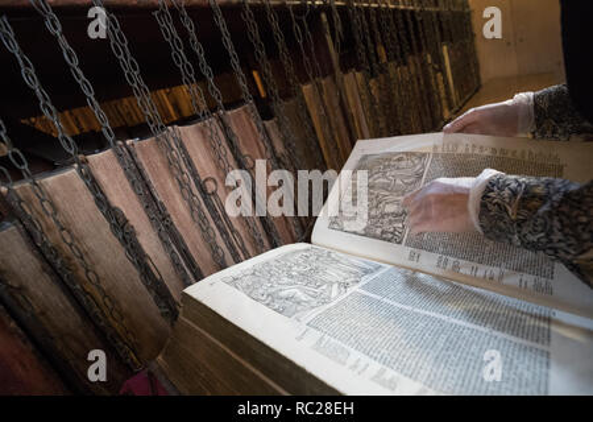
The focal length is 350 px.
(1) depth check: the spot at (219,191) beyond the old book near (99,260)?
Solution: yep
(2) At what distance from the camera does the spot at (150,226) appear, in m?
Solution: 0.519
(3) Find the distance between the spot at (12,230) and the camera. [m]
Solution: 0.426
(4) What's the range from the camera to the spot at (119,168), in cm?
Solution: 49.7
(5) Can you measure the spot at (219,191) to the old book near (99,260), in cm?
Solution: 20.7
